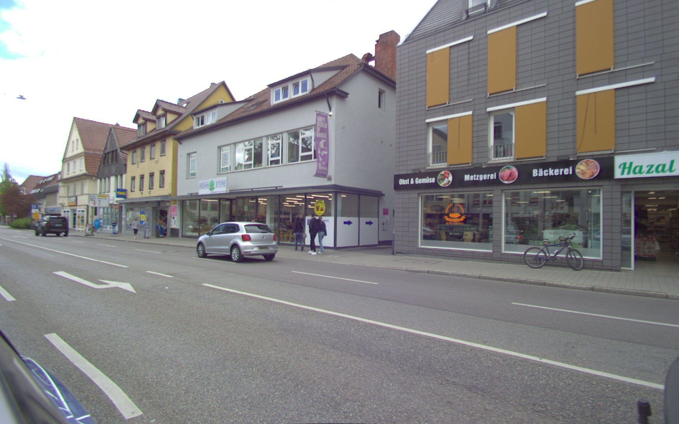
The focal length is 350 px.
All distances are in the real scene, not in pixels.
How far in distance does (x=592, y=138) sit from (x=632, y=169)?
1.35 m

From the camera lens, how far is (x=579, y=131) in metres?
11.0

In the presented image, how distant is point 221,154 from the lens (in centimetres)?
2508

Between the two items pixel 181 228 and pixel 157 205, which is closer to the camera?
pixel 181 228

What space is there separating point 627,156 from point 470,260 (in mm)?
5465

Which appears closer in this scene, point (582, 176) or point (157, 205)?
point (582, 176)

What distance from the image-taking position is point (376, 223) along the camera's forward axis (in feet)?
68.6

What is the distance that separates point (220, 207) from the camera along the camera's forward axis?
1003 inches

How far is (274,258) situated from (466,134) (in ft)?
28.4

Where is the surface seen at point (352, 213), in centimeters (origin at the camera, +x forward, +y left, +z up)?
(2248, -115, -16)

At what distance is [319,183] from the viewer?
18.6 metres

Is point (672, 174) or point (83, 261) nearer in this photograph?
point (672, 174)

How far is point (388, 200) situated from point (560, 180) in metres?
11.3

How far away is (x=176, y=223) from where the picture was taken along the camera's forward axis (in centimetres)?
2886

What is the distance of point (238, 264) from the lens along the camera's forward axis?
11.6m

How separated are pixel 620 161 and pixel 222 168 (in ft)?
72.4

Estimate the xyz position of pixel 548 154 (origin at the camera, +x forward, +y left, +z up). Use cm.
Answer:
(1161, -704, 179)

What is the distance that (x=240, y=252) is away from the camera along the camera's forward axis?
40.6 feet

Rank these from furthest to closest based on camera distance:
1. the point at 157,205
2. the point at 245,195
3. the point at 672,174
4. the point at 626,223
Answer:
the point at 157,205 → the point at 245,195 → the point at 626,223 → the point at 672,174

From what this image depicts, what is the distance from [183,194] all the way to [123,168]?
13.9 m

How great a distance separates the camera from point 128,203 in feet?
117

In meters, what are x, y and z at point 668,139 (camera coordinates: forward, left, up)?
(9.75, -9.23, 1.93)

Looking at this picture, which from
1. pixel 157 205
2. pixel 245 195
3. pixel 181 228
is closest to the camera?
pixel 245 195
